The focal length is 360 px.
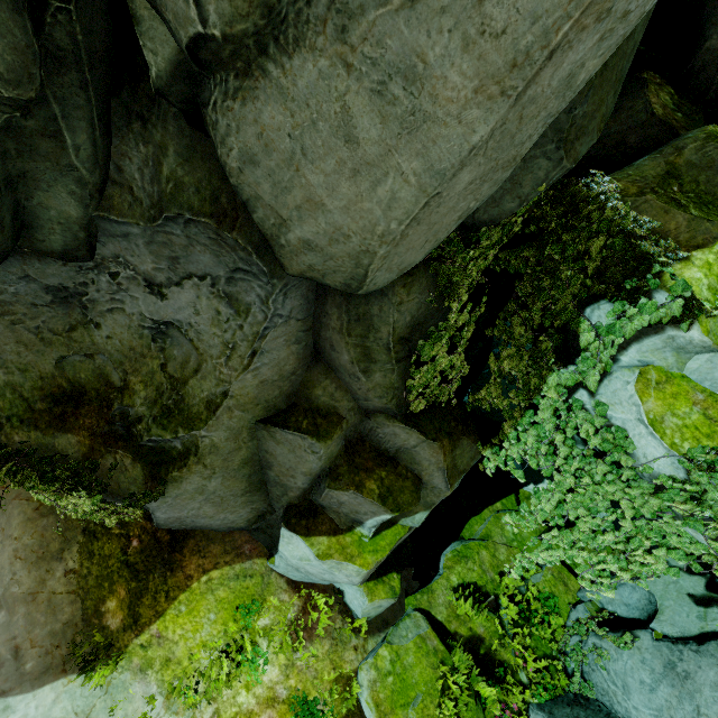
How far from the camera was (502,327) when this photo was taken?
19.7 feet

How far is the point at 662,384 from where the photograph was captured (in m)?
4.41

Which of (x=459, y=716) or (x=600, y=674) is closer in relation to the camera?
(x=459, y=716)

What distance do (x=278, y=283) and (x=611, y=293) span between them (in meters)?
4.18

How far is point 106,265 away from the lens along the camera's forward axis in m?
4.37

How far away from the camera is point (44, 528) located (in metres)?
6.23

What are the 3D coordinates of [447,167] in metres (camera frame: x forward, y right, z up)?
(2.81, 0.69, 1.50)

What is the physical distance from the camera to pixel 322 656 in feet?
24.3

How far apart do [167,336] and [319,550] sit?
4407 millimetres

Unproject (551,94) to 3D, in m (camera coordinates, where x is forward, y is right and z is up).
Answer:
(2.58, 1.38, 1.90)

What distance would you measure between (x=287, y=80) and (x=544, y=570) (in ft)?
40.6

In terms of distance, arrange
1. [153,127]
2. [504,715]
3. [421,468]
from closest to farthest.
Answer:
[153,127] → [421,468] → [504,715]

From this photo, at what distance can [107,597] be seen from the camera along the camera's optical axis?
21.8 ft

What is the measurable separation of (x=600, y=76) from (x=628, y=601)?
11.0 meters

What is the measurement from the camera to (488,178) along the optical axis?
10.8 ft

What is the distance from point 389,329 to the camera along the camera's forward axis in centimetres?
508

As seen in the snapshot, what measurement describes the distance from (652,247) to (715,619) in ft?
26.2

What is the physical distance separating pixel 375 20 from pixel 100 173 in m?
2.89

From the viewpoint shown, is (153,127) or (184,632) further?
(184,632)

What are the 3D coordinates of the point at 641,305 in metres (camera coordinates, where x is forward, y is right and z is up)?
(4.14, 3.25, 0.61)

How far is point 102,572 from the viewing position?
6.52 metres

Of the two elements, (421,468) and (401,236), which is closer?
(401,236)

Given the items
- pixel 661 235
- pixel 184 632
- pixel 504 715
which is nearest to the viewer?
pixel 661 235
